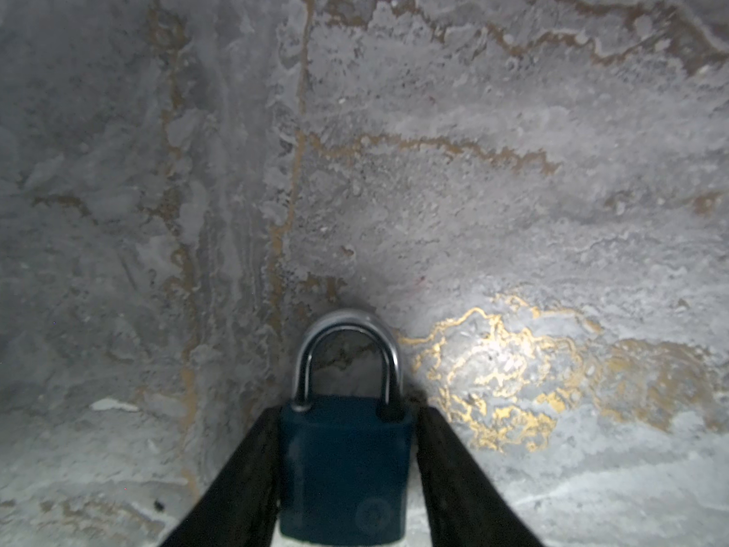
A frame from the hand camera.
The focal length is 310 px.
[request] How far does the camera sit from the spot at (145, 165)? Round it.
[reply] Close to 0.09 m.
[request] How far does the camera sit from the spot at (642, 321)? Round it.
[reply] Close to 0.10 m.
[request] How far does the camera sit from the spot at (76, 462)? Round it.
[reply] Close to 0.10 m.
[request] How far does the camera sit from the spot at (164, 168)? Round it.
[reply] Close to 0.09 m.
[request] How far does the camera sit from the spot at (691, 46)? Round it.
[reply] Close to 0.09 m.
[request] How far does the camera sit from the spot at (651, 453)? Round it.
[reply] Close to 0.10 m.
